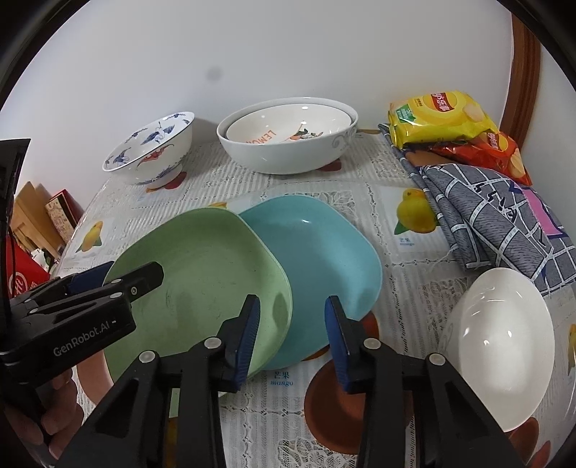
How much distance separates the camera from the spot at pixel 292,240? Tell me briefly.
Somewhere near 20.9 centimetres.
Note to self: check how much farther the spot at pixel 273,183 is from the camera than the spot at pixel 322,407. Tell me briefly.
16.9 centimetres more distance.
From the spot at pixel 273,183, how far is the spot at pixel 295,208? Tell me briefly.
Just about 8.3 centimetres.
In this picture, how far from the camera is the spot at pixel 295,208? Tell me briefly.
The camera is 21.7 centimetres from the spot at pixel 295,208.
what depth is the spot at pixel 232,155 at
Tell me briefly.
Close to 25.7 centimetres.
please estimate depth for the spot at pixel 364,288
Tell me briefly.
Close to 16.0 centimetres.
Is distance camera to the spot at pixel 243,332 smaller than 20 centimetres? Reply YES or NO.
YES
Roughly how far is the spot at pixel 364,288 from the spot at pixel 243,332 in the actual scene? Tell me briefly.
It comes to 10.8 centimetres.
